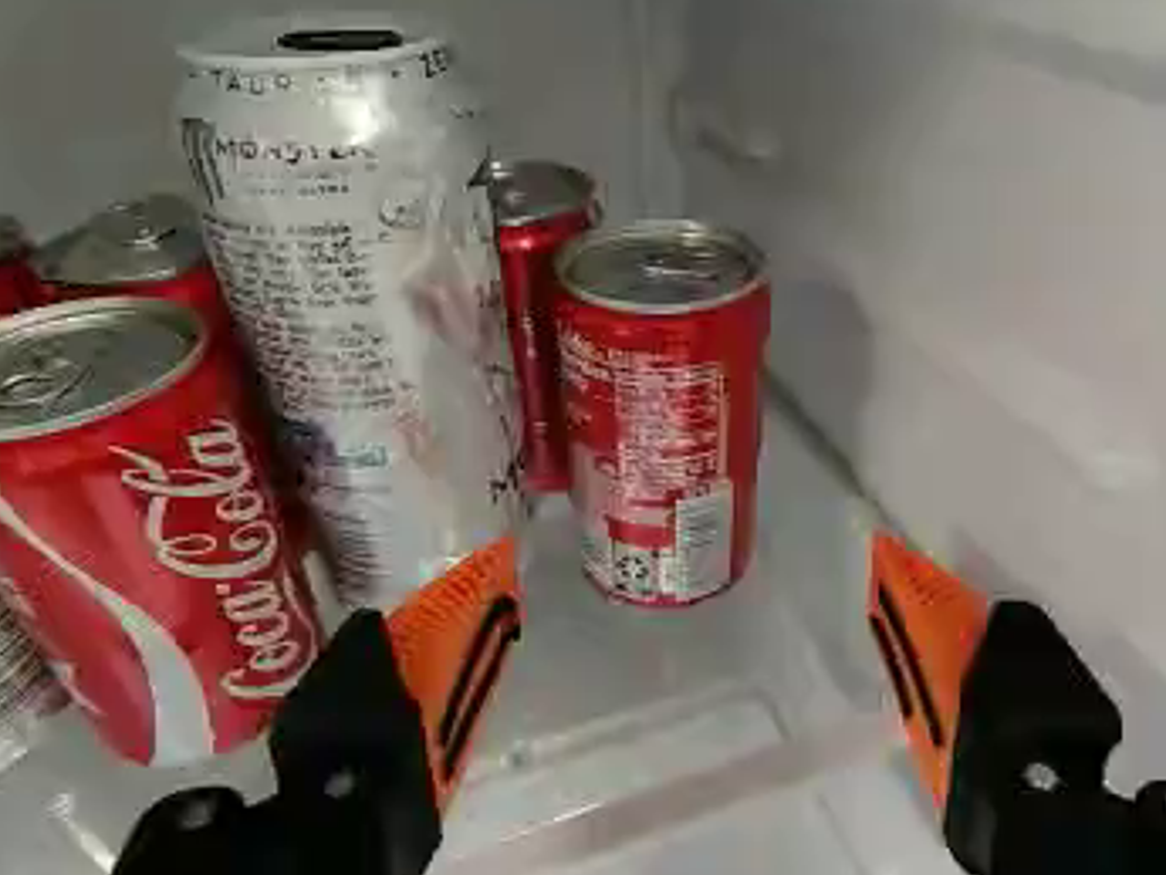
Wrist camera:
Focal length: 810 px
Q1. What gripper opening do I need for the small red can seen at (664,417)?
A1. 5 centimetres or so.

Q2. Give the depth of the tall silver can seen at (349,305) relative to the camera.
A2. The depth is 18 centimetres.

Q3. What's the overall length of the small red can seen at (664,417)?
A3. I'd guess 11 centimetres.

Q4. Let me check the distance from the tall silver can seen at (349,305) to the larger red can seen at (123,538).
A4. Around 6 centimetres.

Q5. length the larger red can seen at (123,538) please
A5. It measures roughly 11 centimetres.

